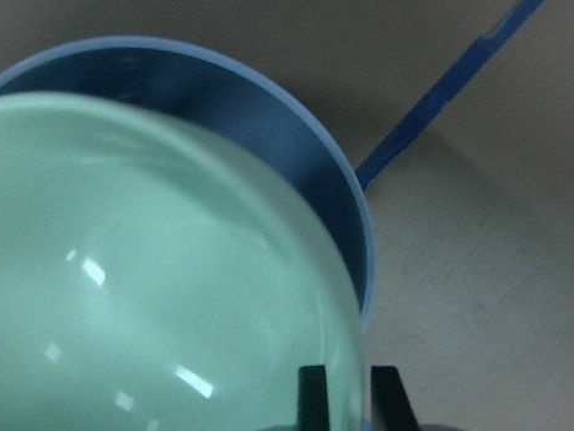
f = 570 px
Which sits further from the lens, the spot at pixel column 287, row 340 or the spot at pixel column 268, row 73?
The spot at pixel column 268, row 73 is further.
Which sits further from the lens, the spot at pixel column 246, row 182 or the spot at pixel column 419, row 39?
The spot at pixel column 419, row 39 is further.
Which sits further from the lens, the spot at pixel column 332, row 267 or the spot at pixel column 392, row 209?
The spot at pixel column 392, row 209 is further.
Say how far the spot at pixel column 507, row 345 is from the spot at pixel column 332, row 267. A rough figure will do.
It's about 152 mm.
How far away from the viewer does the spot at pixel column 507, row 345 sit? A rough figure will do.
About 276 mm from the camera.
